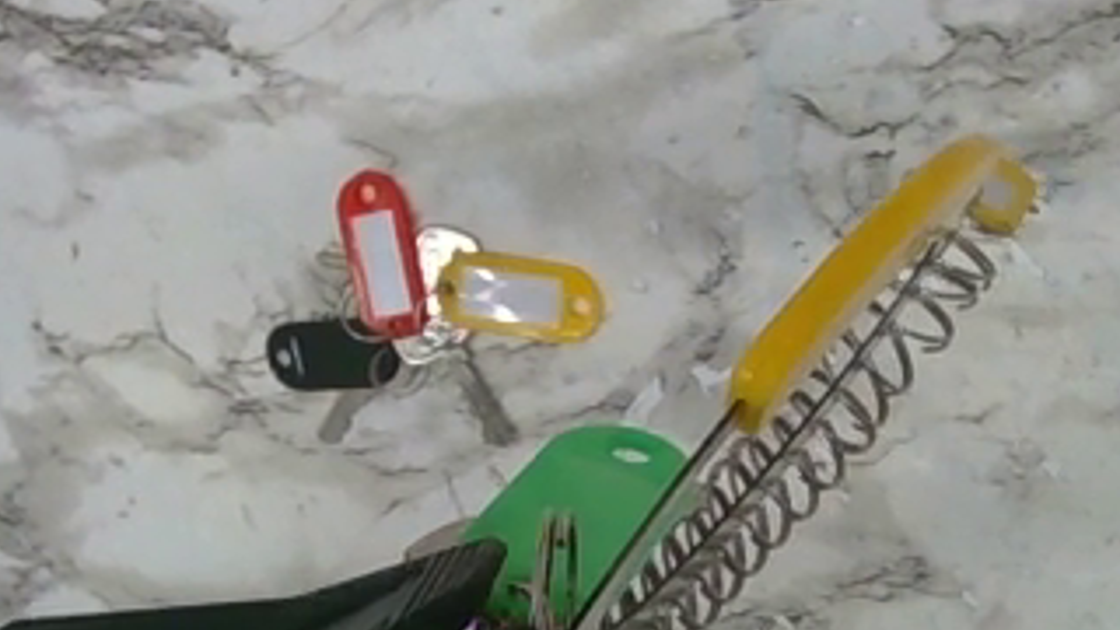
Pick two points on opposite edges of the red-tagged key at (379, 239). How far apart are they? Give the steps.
Physical size ≈ 4.8 cm
Endpoints: (369, 172), (395, 338)
Apparent size = √((395 - 369)² + (338 - 172)²) = 168 px
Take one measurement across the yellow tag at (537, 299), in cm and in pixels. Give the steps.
Physical size ≈ 5.0 cm
Endpoints: (435, 284), (605, 309)
Apparent size = √((605 - 435)² + (309 - 284)²) = 172 px
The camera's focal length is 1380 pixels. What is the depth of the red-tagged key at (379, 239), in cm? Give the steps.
Depth = focal length × physical size / apparent size = 1380 × 4.8 / 168 = 39.4 cm
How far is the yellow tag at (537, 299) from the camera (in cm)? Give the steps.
Depth = focal length × physical size / apparent size = 1380 × 5.0 / 172 = 40.1 cm
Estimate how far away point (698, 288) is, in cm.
37.4
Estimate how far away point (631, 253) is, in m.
0.38
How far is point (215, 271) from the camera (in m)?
0.43
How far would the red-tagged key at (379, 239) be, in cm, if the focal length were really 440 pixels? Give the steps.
Depth = focal length × physical size / apparent size = 440 × 4.8 / 168 = 12.6 cm
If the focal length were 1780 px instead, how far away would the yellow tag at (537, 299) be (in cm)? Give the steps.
Depth = focal length × physical size / apparent size = 1780 × 5.0 / 172 = 51.7 cm
